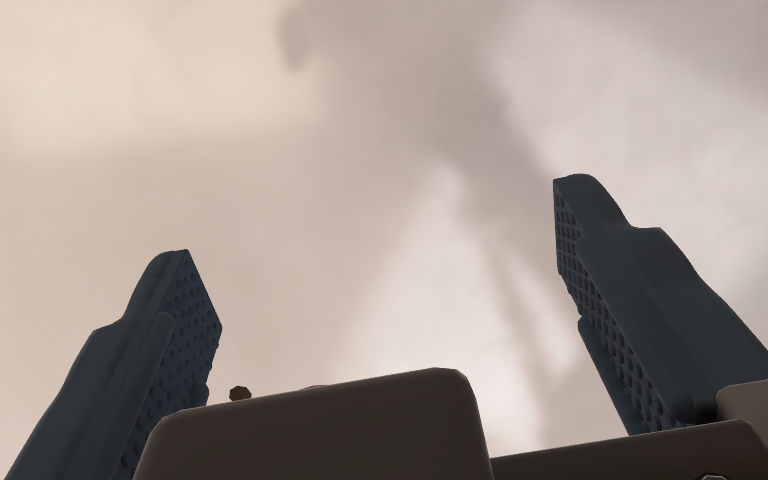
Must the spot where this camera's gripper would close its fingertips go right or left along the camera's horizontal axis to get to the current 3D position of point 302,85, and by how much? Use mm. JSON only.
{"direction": "left", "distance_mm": 35}

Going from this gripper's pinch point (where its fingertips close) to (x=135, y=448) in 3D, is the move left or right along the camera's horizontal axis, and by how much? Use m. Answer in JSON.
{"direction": "left", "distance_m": 0.045}

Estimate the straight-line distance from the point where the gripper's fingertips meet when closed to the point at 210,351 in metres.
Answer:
0.050

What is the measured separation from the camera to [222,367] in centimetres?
35.5

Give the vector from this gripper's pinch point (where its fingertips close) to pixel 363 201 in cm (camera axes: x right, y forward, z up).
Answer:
(-0.8, 14.2, 2.4)

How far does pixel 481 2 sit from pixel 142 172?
0.581ft

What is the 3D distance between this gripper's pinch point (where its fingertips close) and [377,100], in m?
0.134

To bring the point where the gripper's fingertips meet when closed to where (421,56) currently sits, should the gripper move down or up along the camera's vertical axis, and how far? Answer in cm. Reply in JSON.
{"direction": "up", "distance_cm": 8.7}

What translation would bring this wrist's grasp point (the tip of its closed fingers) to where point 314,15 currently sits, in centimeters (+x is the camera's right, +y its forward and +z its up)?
(-2.8, 9.5, 10.1)

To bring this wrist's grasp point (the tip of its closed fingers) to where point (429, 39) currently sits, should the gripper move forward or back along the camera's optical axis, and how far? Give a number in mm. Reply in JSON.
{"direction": "forward", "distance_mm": 102}

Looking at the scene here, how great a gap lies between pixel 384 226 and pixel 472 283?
62 millimetres

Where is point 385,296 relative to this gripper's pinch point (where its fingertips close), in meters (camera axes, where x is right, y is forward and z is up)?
(0.003, 0.174, -0.027)

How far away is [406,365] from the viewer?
360mm

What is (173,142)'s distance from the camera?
0.920 feet

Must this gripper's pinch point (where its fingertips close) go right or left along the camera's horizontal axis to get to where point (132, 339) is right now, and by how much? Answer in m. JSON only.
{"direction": "left", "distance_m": 0.051}

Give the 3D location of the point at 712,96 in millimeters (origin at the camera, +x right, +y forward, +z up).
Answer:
(155, 278, 68)

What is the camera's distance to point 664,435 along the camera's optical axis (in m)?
0.069

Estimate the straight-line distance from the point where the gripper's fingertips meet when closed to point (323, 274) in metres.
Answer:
0.168

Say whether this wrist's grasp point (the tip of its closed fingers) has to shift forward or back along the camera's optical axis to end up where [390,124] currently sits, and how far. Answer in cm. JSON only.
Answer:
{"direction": "forward", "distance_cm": 12.1}

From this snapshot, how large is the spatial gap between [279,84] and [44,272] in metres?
0.167
